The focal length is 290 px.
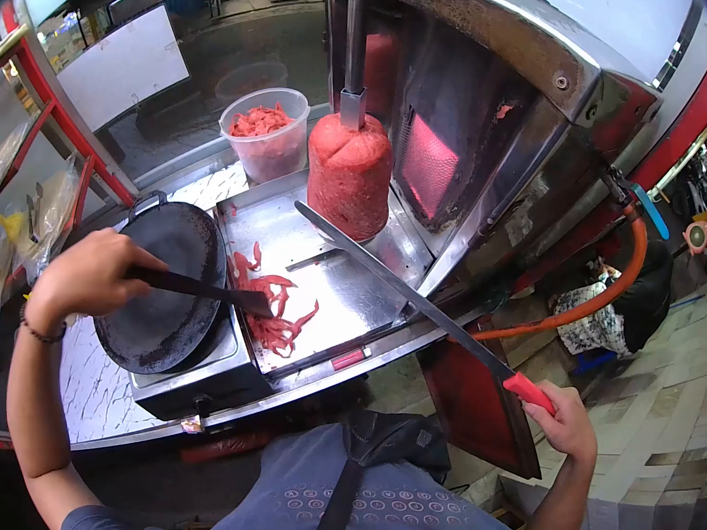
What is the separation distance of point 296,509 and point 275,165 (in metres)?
0.668

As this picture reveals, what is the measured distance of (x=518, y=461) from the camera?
1.653 feet

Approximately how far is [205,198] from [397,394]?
1.314 meters

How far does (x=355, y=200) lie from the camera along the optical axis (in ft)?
1.201

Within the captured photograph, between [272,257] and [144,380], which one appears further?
[272,257]

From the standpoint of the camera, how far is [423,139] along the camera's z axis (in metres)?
0.410

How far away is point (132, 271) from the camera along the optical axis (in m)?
0.282

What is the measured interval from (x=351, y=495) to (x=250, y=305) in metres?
0.364

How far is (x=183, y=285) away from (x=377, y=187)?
31.2cm

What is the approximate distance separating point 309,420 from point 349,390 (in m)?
0.267

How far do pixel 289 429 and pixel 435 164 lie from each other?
3.927ft

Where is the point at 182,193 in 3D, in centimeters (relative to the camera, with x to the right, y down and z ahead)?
(-49.3, -20.9, 70.7)

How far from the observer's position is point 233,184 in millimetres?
709

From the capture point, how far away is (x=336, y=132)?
31.2 centimetres

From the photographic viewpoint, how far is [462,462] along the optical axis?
124.6 centimetres

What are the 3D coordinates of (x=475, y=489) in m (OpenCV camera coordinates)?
(0.723, 1.311, 1.188)

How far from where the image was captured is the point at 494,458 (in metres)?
0.630

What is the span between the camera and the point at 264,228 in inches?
24.40

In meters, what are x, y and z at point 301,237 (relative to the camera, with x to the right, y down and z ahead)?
(-0.110, -0.059, 0.602)
